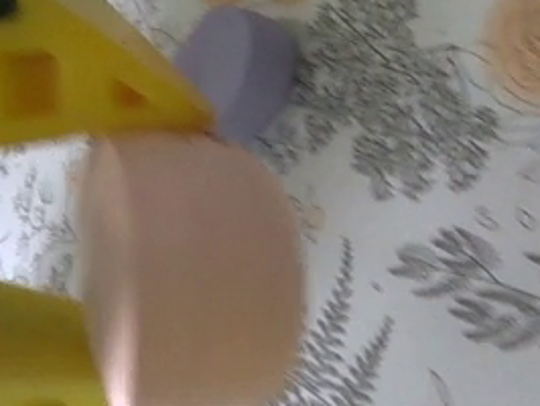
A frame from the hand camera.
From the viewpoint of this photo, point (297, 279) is 0.114 metres away.
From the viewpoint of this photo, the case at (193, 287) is 0.108 metres away.
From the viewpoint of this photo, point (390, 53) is 0.244 metres away.
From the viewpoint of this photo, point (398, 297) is 0.231 metres away.
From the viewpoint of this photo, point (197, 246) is 0.108 metres away.
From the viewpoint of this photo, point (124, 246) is 0.106 metres away.
